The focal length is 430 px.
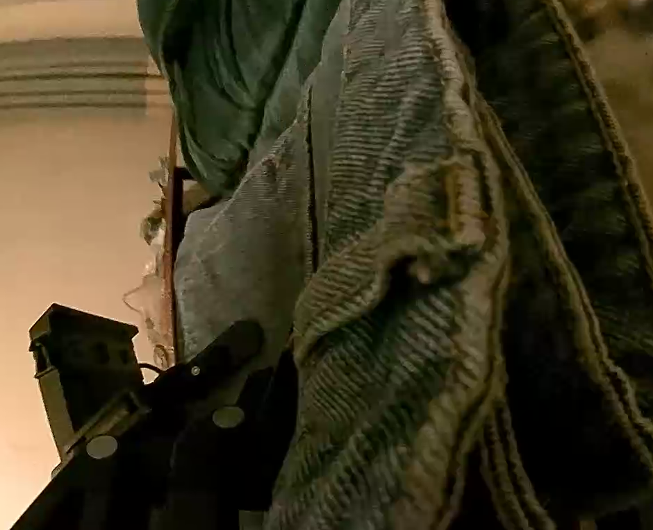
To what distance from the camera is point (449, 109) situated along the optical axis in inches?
2.43

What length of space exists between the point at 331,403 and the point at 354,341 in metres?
0.011

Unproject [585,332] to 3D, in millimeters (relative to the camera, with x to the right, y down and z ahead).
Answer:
(43, 12, 62)

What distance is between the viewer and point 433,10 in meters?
0.068

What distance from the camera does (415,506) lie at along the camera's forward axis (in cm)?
5.2

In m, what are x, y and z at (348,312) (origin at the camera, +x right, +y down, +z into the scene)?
(0.003, 0.008, 0.068)

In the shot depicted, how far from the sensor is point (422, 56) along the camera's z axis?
0.221 ft

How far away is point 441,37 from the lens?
66mm

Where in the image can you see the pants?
(442, 241)

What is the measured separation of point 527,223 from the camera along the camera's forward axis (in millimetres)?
67

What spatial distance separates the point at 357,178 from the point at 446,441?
4.9 cm

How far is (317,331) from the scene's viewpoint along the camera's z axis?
73 mm

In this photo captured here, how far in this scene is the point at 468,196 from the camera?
5.8cm
